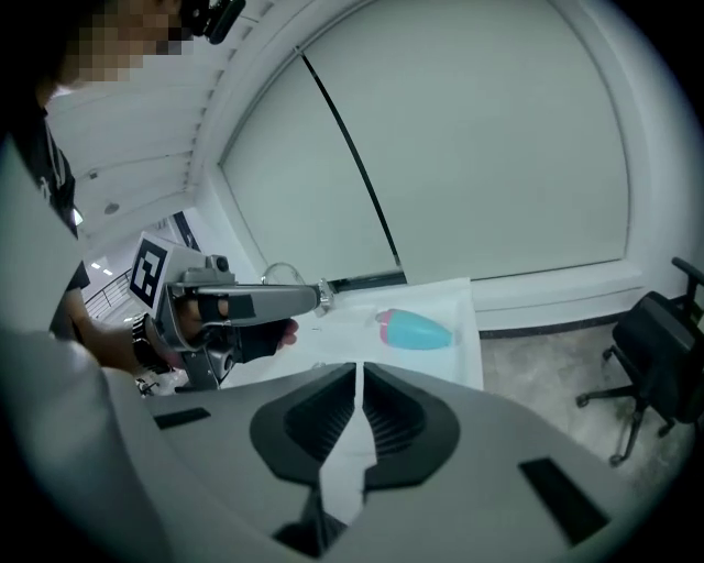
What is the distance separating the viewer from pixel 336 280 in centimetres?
185.5

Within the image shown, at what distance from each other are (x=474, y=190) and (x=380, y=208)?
2.108ft

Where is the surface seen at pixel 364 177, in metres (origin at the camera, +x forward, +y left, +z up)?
(1.067, -0.068, 0.739)

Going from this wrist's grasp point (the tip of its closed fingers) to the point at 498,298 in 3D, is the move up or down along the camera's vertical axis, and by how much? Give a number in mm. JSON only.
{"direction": "down", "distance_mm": 78}

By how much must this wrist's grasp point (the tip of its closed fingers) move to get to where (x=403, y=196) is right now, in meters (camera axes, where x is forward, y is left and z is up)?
(0.912, -0.330, 0.624)

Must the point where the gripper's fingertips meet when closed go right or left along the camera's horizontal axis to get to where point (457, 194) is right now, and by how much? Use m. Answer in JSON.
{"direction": "right", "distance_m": 0.629}

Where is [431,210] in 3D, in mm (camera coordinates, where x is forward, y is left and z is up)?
(984, -504, 464)

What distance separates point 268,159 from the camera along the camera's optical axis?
1.29m

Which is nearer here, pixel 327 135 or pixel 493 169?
pixel 493 169

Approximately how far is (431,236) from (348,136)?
3.027 feet

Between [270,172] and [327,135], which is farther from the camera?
[270,172]

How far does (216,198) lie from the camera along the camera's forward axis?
1.69 metres

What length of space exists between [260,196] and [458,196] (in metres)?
1.90

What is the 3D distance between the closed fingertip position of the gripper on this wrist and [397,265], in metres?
1.31

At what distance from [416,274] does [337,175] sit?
3.274 ft

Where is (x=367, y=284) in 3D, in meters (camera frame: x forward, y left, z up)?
(1.669, -0.131, -0.033)

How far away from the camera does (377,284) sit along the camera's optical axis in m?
1.61

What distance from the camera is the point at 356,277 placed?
5.526 feet

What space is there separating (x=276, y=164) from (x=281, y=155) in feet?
0.34

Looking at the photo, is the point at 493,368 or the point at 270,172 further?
the point at 270,172

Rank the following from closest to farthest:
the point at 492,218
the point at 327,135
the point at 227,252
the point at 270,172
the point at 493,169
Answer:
the point at 493,169 < the point at 492,218 < the point at 327,135 < the point at 270,172 < the point at 227,252

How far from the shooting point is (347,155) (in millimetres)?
1020

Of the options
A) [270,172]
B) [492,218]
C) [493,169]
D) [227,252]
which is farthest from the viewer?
[227,252]

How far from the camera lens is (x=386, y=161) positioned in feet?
3.06

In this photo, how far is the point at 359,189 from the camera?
1130 mm

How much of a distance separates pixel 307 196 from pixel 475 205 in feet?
4.27

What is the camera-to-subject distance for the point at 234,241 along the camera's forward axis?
1973 millimetres
